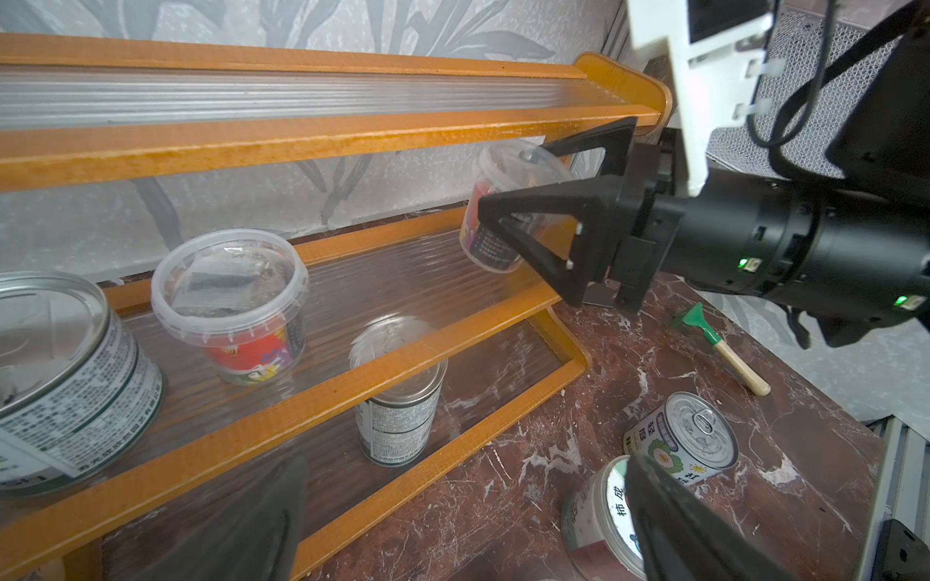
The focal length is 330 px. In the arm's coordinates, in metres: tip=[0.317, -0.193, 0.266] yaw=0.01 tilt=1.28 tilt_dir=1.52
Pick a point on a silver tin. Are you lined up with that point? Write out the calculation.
Silver tin: pixel (82, 386)
Spot straight below the gripper: below the picture
Gap right in the picture ≈ -0.154 m
Gap up in the picture ≈ 0.040 m
Picture right, in the arm's axes = (cos(yaw), sin(yaw)) = (cos(0.01), sin(0.01)) = (1.000, 0.010)
Picture up, in the arm's axes = (-sin(yaw), cos(yaw)) = (-0.010, 1.000)
Move = gap right · picture right + gap up · picture up = -0.154 · (1.000, 0.010) + 0.040 · (-0.010, 1.000) = (-0.154, 0.038) m
Target = tip + move = (0.317, -0.193) + (-0.154, 0.038) = (0.163, -0.155) m
Distance to move = √((-0.154)² + 0.038²) = 0.159 m
Lined up (within 0.02 m)? 0.159 ≥ 0.02, so no
